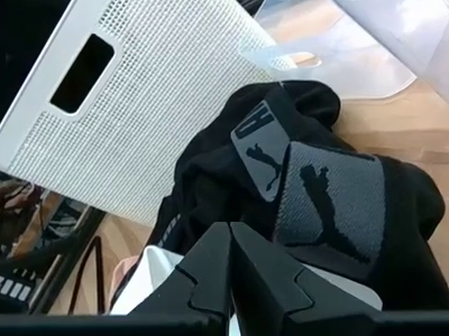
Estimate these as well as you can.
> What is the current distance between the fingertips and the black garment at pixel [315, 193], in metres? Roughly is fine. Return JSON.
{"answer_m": 0.03}
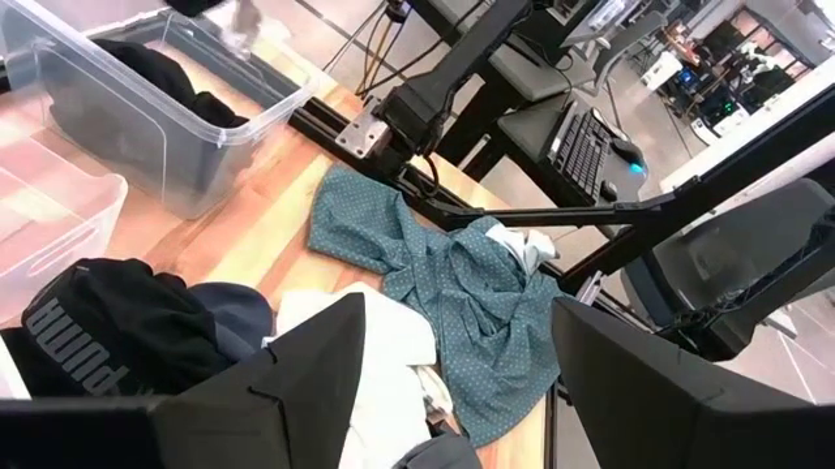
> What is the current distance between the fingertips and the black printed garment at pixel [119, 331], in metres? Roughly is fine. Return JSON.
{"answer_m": 0.30}
